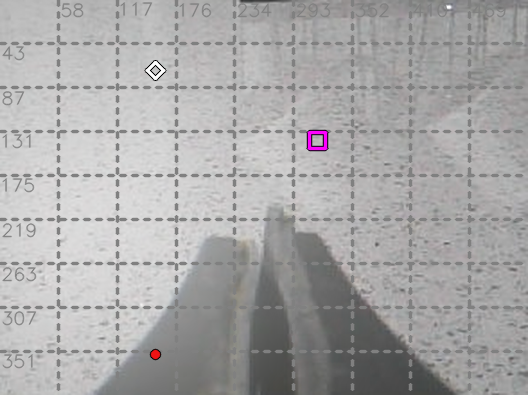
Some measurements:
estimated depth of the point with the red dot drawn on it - 9 cm
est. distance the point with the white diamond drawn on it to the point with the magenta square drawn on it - 13 cm
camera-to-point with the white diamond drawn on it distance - 47 cm
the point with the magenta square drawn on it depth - 39 cm
